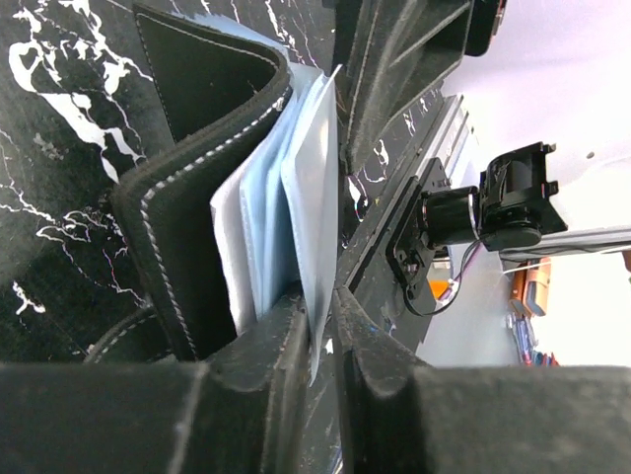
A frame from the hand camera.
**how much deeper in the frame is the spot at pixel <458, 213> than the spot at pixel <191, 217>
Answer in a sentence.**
The spot at pixel <458, 213> is farther from the camera than the spot at pixel <191, 217> by 0.345 meters.

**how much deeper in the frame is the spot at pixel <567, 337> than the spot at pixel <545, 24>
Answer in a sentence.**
The spot at pixel <567, 337> is farther from the camera than the spot at pixel <545, 24> by 0.506 meters.

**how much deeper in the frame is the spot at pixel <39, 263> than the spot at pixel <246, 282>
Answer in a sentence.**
The spot at pixel <39, 263> is farther from the camera than the spot at pixel <246, 282> by 0.067 meters.

